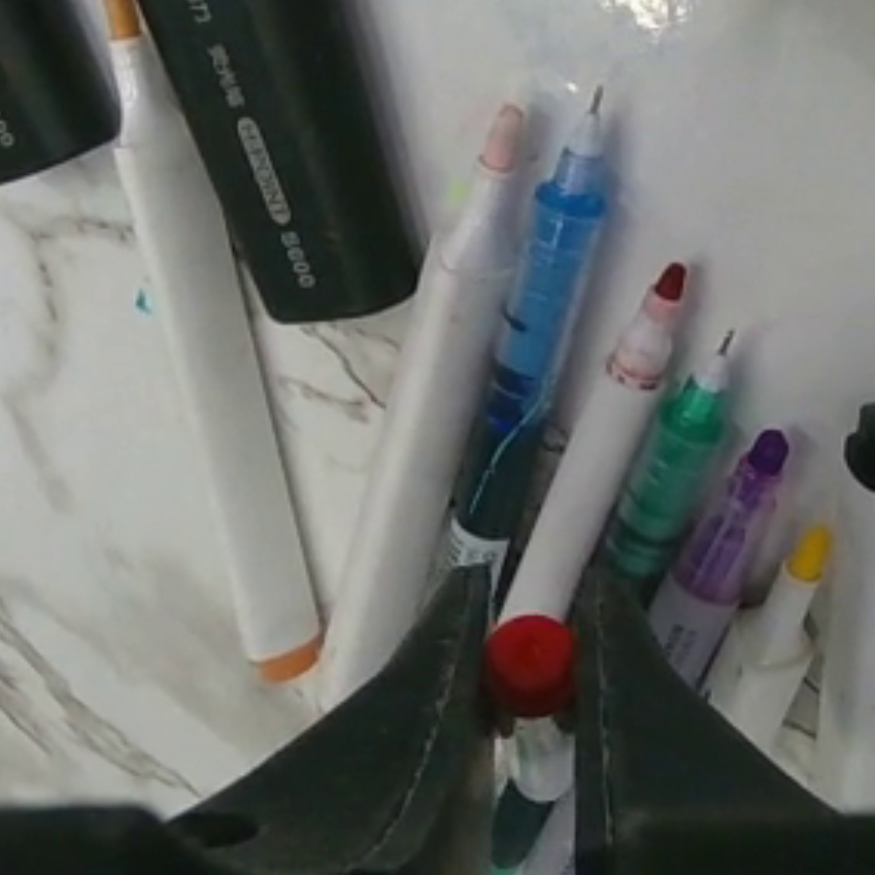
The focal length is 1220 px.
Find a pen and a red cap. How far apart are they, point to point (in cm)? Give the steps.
Pen: at (174, 211), depth ≈ 16.9 cm
Red cap: at (533, 684), depth ≈ 12.7 cm
Offset across the image ≈ 7.7 cm
Depth offset = 16.9 − 12.7 = 4.2 cm
Total distance = √(offset across the image² + depth offset²) = √(7.7² + 4.2²) = 8.8 cm
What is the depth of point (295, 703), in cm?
22.3
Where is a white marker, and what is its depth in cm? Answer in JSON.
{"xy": [623, 400], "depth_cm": 16.0}
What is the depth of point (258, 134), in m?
0.15
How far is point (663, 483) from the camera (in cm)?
16.0
